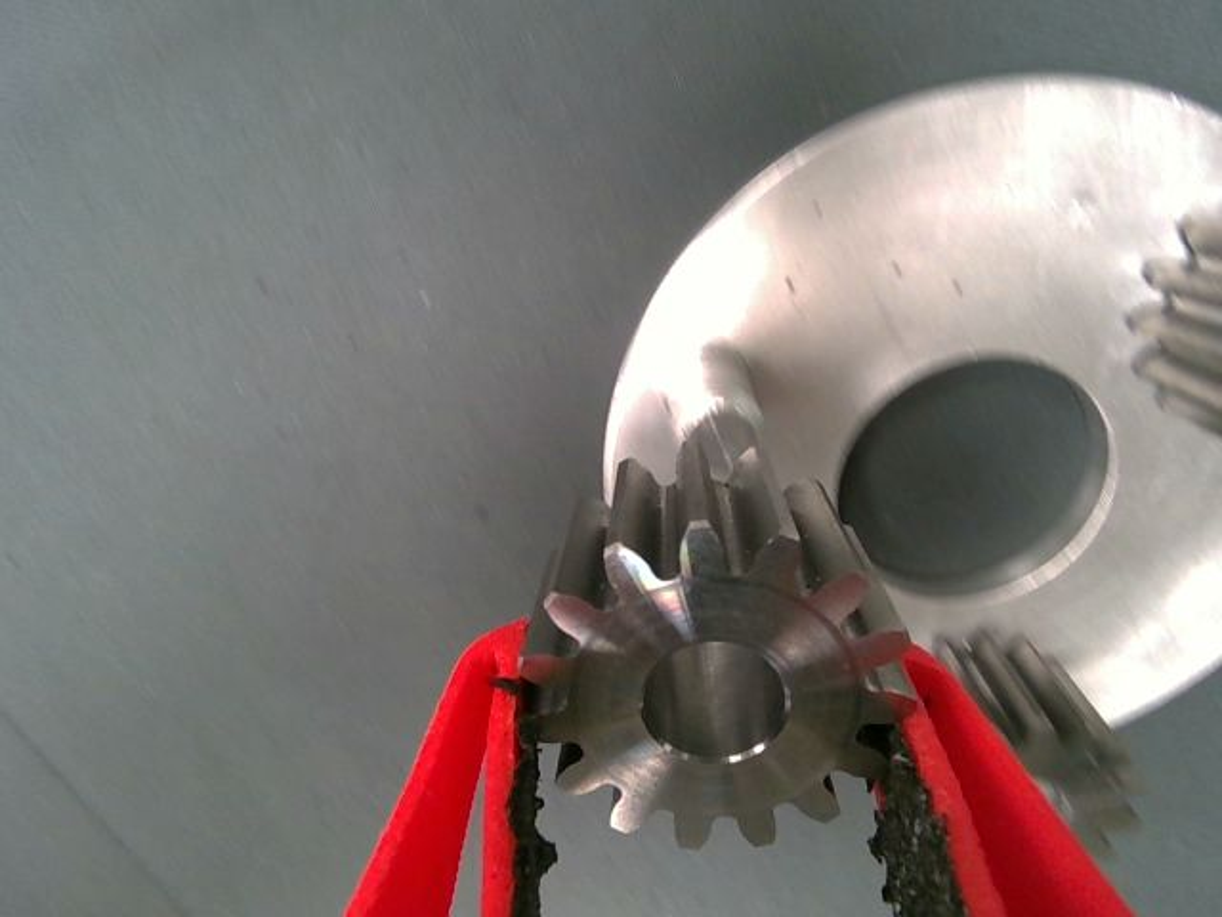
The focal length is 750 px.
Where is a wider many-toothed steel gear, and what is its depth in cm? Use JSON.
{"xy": [715, 673], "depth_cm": 7.8}
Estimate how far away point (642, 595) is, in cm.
7.4
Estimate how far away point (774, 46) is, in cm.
12.4
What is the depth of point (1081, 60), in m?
0.124
